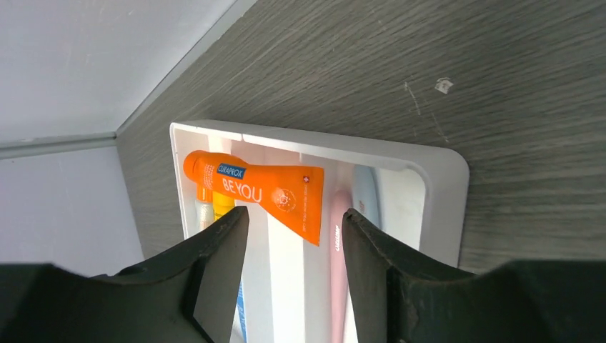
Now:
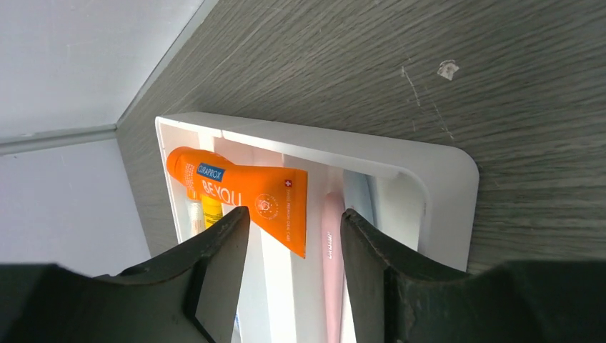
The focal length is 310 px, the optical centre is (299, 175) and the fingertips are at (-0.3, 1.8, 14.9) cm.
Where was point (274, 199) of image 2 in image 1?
[293, 193]
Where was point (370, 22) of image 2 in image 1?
[378, 44]
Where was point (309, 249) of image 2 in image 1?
[322, 240]
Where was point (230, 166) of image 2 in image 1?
[249, 165]
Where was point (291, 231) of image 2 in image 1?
[307, 222]
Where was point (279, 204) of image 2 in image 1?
[296, 197]
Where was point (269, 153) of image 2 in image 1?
[284, 154]
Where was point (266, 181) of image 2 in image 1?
[285, 177]
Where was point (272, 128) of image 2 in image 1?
[289, 133]
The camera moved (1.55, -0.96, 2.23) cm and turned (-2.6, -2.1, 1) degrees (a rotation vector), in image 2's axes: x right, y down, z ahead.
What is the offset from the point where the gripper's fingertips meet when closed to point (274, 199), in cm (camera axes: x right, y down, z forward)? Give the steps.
In image 1: (293, 193)
Lens distortion: small
Without the rotation = (293, 193) rotated by (2.6, 2.1, -1) degrees = (305, 179)
Shift in x = 305 - 274 = 31 px
Pixels from centre = 305 - 299 = 6 px
Depth = (focal length * move right - pixels from centre * move ahead) / shift = (310 * 1.55 - 6 * 2.23) / 31 = (480.5 - 13.38) / 31 = 467.12 / 31 = 15.1 cm
Right of the camera = (x - centre x) * depth / focal length = (274 - 299) * 15.1 / 310 = -1.2 cm
Down from the camera = (y - centre y) * depth / focal length = (199 - 175) * 15.1 / 310 = 1.2 cm
From the fingertips = (right, down, depth) - fingertips = (-1.2, 1.2, 15.1) - (-0.3, 1.8, 14.9) = (-0.9, -0.6, 0.2) cm
Between the fingers? maybe
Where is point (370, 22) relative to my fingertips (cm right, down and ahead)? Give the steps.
In image 1: (378, 44)
Lens distortion: small
Without the rotation = (378, 44) rotated by (2.6, 2.1, -1) degrees = (390, 24)
Shift in x = 390 - 370 = 20 px
Pixels from centre = 390 - 299 = 91 px
Depth = (focal length * move right - pixels from centre * move ahead) / shift = (310 * 1.55 - 91 * 2.23) / 20 = (480.5 - 202.93) / 20 = 277.57 / 20 = 13.9 cm
Right of the camera = (x - centre x) * depth / focal length = (370 - 299) * 13.9 / 310 = 3.2 cm
Down from the camera = (y - centre y) * depth / focal length = (22 - 175) * 13.9 / 310 = -6.9 cm
From the fingertips = (right, down, depth) - fingertips = (3.2, -6.9, 13.9) - (-0.3, 1.8, 14.9) = (3.5, -8.7, -1.0) cm
Between the fingers? no
